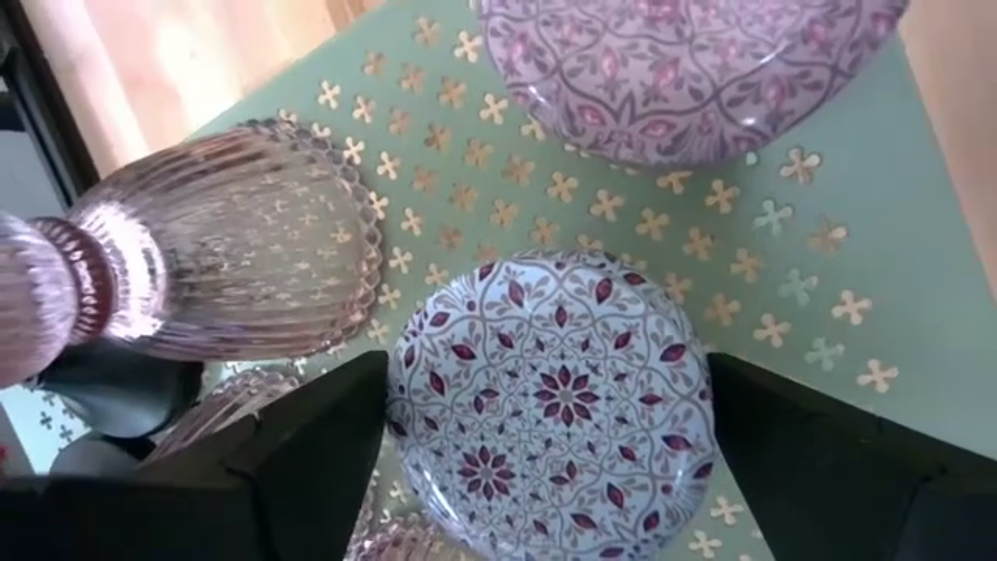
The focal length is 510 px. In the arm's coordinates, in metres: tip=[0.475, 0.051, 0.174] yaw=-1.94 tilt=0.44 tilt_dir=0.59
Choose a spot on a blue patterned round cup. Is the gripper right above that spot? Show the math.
Blue patterned round cup: at (555, 396)
Where the gripper would land: (549, 374)
Offset right in the image ≈ 0.008 m
Offset up in the image ≈ 0.003 m
Image right, in the arm's axes = (cos(yaw), sin(yaw)) = (cos(-1.94), sin(-1.94)) = (-0.361, -0.933)
Image up, in the arm's axes = (-sin(yaw), cos(yaw)) = (0.933, -0.361)
Move = offset right · image right + offset up · image up = 0.008 · (-0.361, -0.933) + 0.003 · (0.933, -0.361) = (0.000, -0.009) m
Target = tip + move = (0.475, 0.051) + (0.000, -0.009) = (0.475, 0.042) m
Length of the move = √(0.000² + (-0.009)²) = 0.009 m
Lined up (within 0.02 m)? 0.009 < 0.02, so yes
